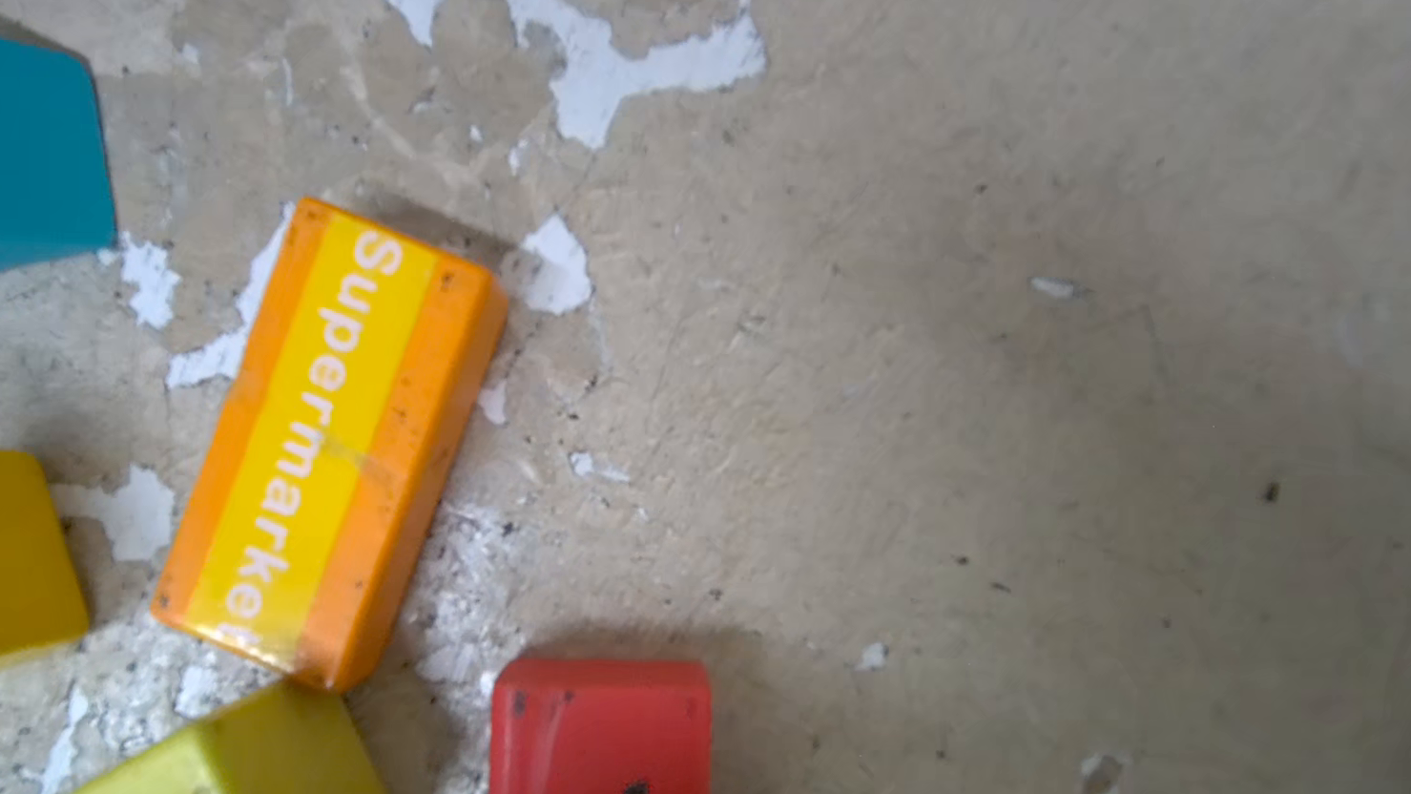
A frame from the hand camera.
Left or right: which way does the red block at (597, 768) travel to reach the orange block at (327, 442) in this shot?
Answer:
Left
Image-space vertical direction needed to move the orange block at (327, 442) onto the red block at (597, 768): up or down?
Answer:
Down
